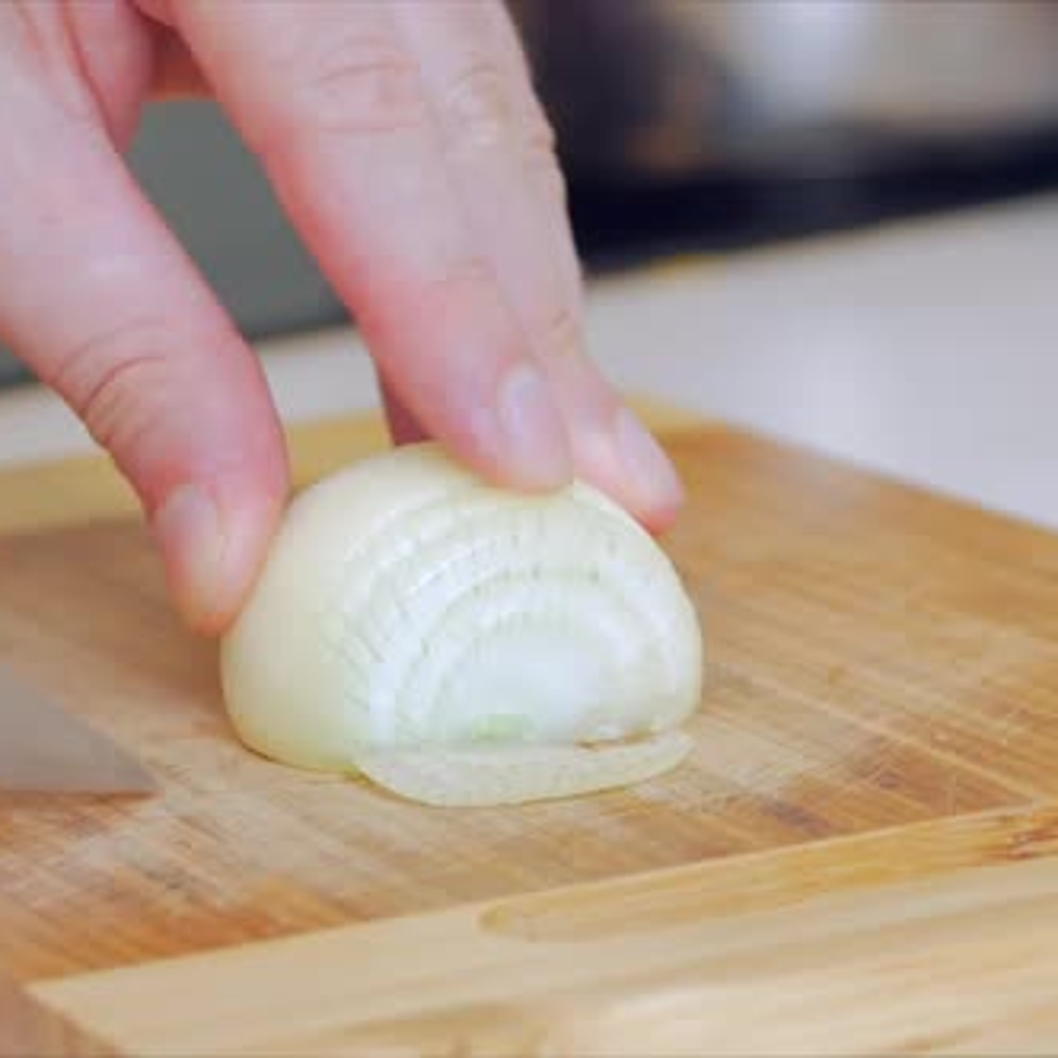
Of the pair pixel (517, 202) and pixel (705, 862), the one farther out is pixel (517, 202).
Taking depth into account, the onion seen at (460, 635) and pixel (517, 202) are 10 centimeters apart.
The depth of the onion seen at (460, 635) is 64 centimeters.
Along the camera's viewing axis, pixel (951, 766) is 64 centimeters out.
Pixel (195, 489) is at a depth of 66 centimeters.
The actual distance between pixel (951, 766) and pixel (705, 862) is close to 5 centimeters.
